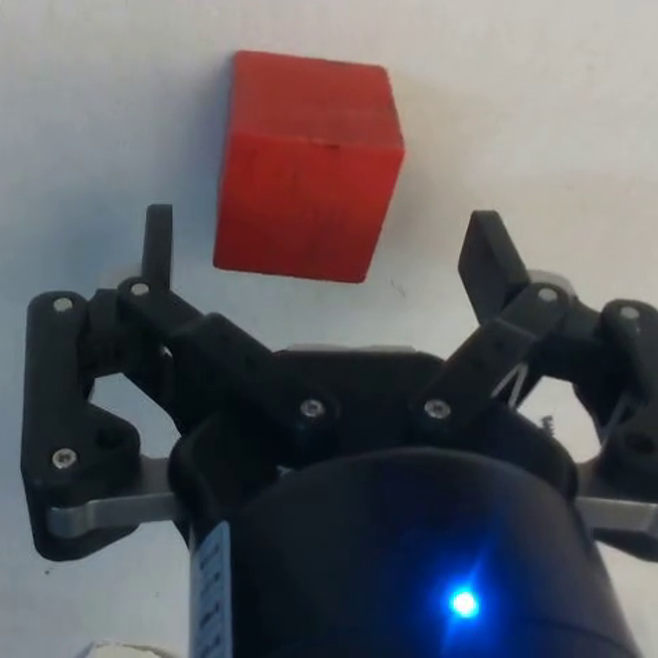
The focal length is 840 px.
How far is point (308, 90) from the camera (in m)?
0.25
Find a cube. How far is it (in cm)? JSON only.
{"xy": [309, 162], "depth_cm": 23.5}
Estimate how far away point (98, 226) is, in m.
0.32
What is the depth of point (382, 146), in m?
0.23
